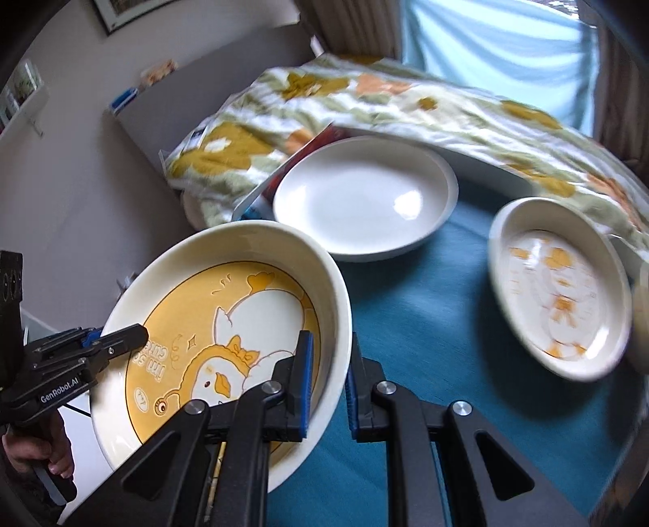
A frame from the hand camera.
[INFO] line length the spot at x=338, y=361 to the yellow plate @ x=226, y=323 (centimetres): 9
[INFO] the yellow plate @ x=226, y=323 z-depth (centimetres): 16
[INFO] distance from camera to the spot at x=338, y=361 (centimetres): 10
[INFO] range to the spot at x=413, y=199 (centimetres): 24
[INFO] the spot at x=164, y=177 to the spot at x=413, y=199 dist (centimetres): 98
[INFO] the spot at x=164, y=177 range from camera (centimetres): 79
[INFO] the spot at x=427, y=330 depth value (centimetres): 18
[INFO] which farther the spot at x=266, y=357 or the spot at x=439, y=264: spot at x=439, y=264
